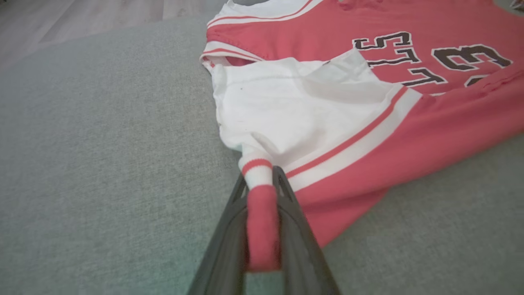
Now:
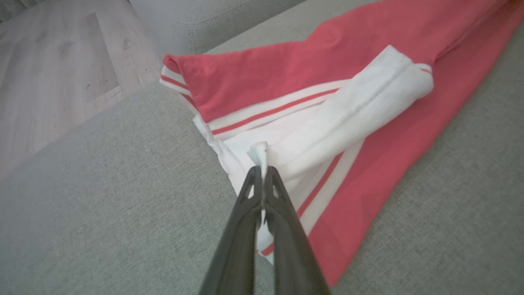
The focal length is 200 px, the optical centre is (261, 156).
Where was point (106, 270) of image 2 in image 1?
[81, 99]
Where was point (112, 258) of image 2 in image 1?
[89, 94]
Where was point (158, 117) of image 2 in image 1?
[171, 30]
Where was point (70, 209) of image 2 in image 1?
[76, 65]
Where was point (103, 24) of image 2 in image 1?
out of view
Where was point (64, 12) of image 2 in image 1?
out of view
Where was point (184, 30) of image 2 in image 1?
out of view
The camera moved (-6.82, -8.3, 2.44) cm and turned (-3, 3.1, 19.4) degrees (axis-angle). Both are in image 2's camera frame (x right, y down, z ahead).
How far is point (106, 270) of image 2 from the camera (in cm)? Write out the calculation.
Match in image 1: (81, 99)
Lens distortion: too large to triangulate
Depth by eye ≈ 13.8 cm
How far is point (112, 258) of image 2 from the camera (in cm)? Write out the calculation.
Match in image 1: (89, 94)
Lens distortion: too large to triangulate
Depth by eye ≈ 14.1 cm
